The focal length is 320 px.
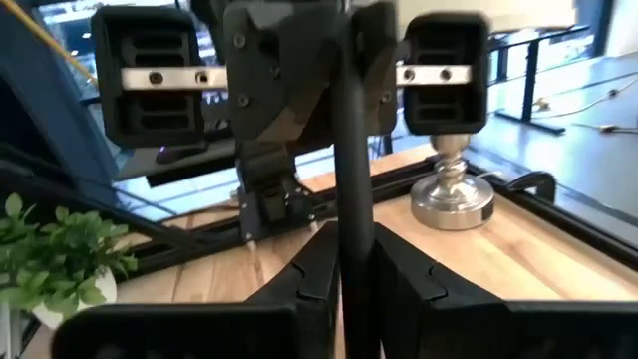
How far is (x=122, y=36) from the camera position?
136 mm

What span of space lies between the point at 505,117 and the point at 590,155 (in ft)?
3.402

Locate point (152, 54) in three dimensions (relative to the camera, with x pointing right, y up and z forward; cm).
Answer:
(-7.5, 5.5, 13.9)

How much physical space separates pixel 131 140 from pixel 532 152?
9.826 feet

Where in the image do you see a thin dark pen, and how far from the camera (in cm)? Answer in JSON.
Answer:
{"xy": [355, 150], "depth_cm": 9.1}

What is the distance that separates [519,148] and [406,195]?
256.9 cm

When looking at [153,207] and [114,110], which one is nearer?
[114,110]

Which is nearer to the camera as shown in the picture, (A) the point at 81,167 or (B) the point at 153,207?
(B) the point at 153,207

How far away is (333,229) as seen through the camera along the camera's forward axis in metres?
0.098

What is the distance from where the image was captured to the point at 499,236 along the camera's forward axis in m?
0.457

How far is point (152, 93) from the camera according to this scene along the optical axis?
5.63 inches

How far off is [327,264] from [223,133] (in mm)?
872

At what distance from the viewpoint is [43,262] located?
378mm

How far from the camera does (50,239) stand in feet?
1.307

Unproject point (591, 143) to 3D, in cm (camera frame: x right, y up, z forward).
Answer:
(208.9, 30.3, 253.1)

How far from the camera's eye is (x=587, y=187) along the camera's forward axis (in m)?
2.040

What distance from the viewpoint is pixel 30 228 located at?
399 mm

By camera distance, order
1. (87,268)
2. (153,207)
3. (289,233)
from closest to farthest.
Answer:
(87,268) < (289,233) < (153,207)
